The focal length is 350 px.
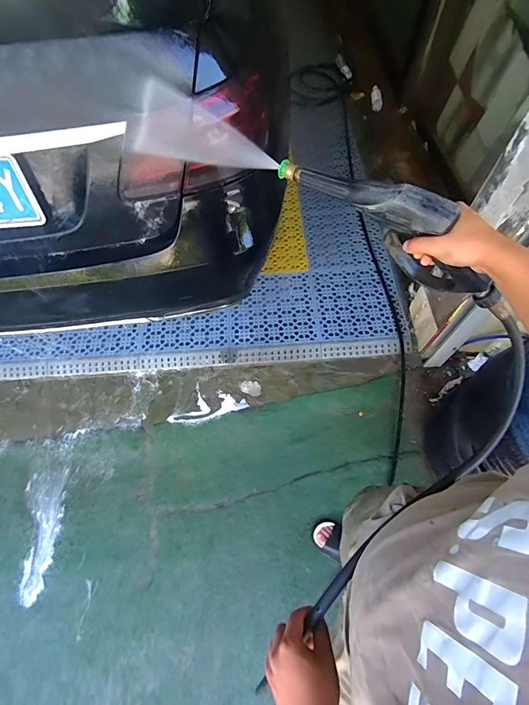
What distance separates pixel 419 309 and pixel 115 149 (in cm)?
126.3

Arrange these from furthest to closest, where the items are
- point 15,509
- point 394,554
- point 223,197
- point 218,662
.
point 15,509 → point 218,662 → point 223,197 → point 394,554

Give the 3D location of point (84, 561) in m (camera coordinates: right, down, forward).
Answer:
(-0.665, 0.775, 1.293)

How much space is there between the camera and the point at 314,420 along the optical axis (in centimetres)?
147.2

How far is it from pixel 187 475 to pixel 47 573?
591mm

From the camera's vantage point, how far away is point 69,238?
0.88 m

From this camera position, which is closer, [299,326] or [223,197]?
[223,197]

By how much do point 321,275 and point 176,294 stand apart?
0.86m

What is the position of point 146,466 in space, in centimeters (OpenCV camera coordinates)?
(-48.2, 46.7, 143.1)

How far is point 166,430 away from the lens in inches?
58.31

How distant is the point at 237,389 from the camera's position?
1.54m

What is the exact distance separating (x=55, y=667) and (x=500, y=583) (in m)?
1.57

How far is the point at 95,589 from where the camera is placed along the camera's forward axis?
1.26m

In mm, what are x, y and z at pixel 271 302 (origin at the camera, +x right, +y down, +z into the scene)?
(35, -241, 1691)

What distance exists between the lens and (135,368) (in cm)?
153.9

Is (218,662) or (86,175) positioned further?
(218,662)

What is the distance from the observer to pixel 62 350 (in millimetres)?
1521

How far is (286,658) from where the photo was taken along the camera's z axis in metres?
0.41

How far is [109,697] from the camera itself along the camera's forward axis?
1.14 metres

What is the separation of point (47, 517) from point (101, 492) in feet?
0.68

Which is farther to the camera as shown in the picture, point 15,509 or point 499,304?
point 15,509

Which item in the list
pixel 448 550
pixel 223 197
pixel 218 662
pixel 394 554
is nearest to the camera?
pixel 448 550

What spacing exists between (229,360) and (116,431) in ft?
1.84
